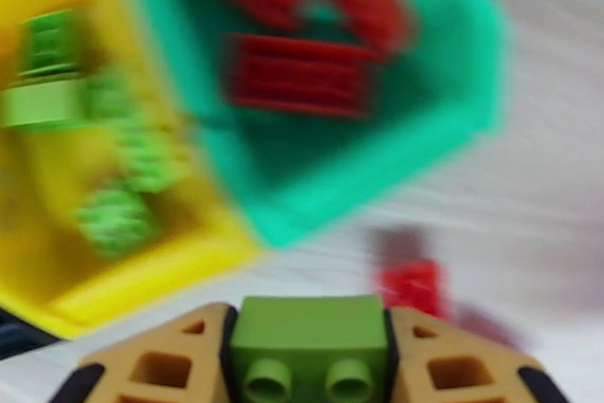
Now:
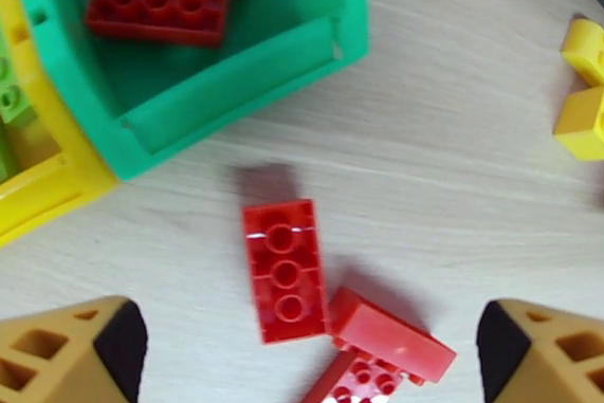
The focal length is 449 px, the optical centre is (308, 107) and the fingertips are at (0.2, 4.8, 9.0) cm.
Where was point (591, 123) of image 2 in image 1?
out of view
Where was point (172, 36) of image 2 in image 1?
[316, 112]
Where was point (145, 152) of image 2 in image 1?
[299, 230]
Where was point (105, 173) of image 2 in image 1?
[259, 248]
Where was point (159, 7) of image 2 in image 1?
[301, 83]
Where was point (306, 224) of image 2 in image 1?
[439, 283]
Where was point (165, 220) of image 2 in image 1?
[300, 275]
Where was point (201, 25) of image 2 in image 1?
[343, 101]
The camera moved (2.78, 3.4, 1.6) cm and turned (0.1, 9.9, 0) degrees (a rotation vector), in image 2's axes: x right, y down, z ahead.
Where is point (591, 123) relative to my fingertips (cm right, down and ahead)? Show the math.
In image 1: out of view, so can't triangulate
Depth ≈ 21.6 cm
Right of the camera ≈ 16.3 cm
Down from the camera ≈ 0.9 cm
From the fingertips = (right, down, depth) - fingertips = (16.3, 0.9, 21.6) - (0.2, 4.8, 9.0) = (16.1, -3.9, 12.6) cm
Would the fingertips close on that exact spot? no
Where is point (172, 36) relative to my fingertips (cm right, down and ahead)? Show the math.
In image 1: (316, 112)
Lens distortion: small
Corrected for the turn = (316, 112) rotated by (-0.1, -9.9, 0) degrees = (238, 113)
Parallax in y = 113 - 36 = 77 px
Pixels from centre = 113 - 107 = 6 px
Depth = (focal length * move down - pixels from centre * move ahead) / parallax = (449 * 3.4 - 6 * 1.6) / 77 = (1526.6 - 9.6) / 77 = 1517 / 77 = 19.7 cm
Right of the camera ≈ -6.2 cm
Down from the camera ≈ -3.2 cm
From the fingertips = (right, down, depth) - fingertips = (-6.2, -3.2, 19.7) - (0.2, 4.8, 9.0) = (-6.4, -8.0, 10.7) cm
Would the fingertips close on that exact spot? no
